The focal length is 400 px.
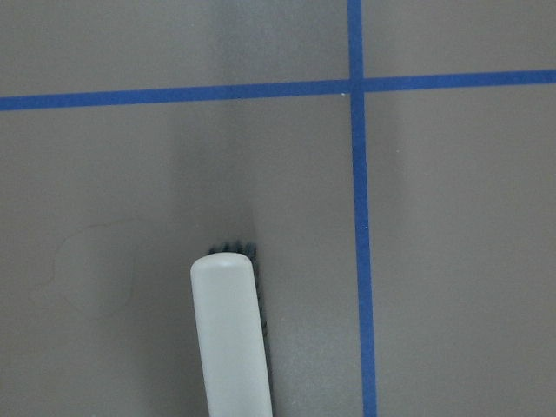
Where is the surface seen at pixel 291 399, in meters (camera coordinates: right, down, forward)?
(0.009, 0.141, 0.296)

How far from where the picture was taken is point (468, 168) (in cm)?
29.0

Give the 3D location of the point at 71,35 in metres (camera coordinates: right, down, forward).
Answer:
(-0.151, -0.125, 0.292)

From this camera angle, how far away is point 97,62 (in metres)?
0.29

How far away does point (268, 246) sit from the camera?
29.3cm

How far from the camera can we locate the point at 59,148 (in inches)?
11.59

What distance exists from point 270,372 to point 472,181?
0.663ft

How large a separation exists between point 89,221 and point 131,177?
4.5 cm

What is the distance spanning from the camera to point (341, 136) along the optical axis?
0.29 m

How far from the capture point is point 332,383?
295 mm

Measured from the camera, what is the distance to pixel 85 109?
293 millimetres

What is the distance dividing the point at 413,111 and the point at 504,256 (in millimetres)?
124

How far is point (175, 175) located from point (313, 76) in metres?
0.12

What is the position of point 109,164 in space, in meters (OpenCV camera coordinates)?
(-0.124, -0.031, 0.294)

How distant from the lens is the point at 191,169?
0.29m

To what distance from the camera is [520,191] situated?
11.40 inches

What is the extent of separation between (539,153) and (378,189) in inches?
4.66

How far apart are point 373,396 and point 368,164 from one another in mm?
170
